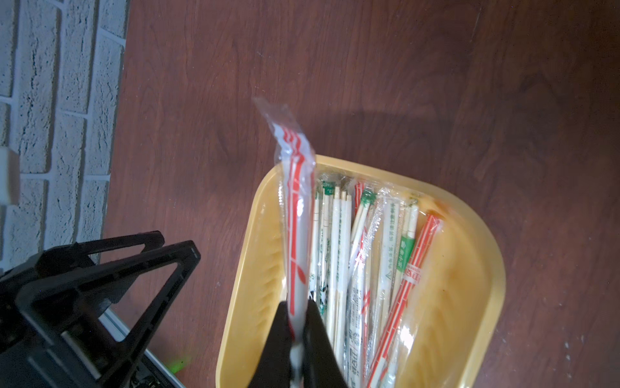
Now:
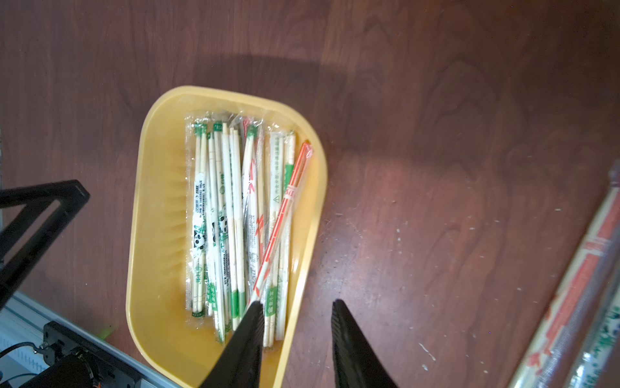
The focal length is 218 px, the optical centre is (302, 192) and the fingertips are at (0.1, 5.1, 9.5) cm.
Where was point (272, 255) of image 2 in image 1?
[390, 351]
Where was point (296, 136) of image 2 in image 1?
[420, 205]
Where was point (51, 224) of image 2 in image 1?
[169, 290]
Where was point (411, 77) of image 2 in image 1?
[597, 148]
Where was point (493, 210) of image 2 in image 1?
out of view
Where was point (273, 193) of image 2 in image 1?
[386, 267]
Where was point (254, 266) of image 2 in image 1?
[357, 349]
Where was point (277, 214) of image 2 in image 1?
[389, 295]
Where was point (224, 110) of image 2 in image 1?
[336, 173]
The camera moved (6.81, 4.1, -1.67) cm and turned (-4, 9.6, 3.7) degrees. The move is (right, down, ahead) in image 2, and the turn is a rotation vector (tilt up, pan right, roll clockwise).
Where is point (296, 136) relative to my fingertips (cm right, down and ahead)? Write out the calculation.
Match in image 1: (420, 205)
Lens distortion: small
Without the rotation = (420, 205) rotated by (4, -9.6, -3.7) degrees = (376, 183)
Parallax in x = 376 - 296 = 80 px
Pixels from centre = 376 - 302 = 74 px
Depth = (focal length * move right - pixels from centre * move ahead) / parallax = (218 * 6.81 - 74 * (-1.67)) / 80 = (1484.58 - (-123.58)) / 80 = 1608.16 / 80 = 20.1 cm
Right of the camera ≈ -0.5 cm
Down from the camera ≈ -4.8 cm
From the fingertips = (right, down, depth) - fingertips = (-0.5, -4.8, 20.1) - (0.1, 5.1, 9.5) = (-0.6, -9.9, 10.6) cm
If I closed now, would that point be between the fingertips? no
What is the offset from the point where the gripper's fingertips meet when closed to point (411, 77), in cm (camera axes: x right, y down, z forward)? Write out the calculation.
Match in image 1: (597, 148)
Lens distortion: small
Without the rotation = (597, 148) rotated by (4, -9.6, -3.7) degrees = (513, 126)
Parallax in x = 513 - 411 = 102 px
Pixels from centre = 513 - 302 = 211 px
Depth = (focal length * move right - pixels from centre * move ahead) / parallax = (218 * 6.81 - 211 * (-1.67)) / 102 = (1484.58 - (-352.37)) / 102 = 1836.95 / 102 = 18.0 cm
Right of the camera ≈ 9.1 cm
Down from the camera ≈ -8.8 cm
From the fingertips = (right, down, depth) - fingertips = (9.1, -8.8, 18.0) - (0.1, 5.1, 9.5) = (9.0, -13.9, 8.5) cm
If I closed now, would that point be between the fingertips? no
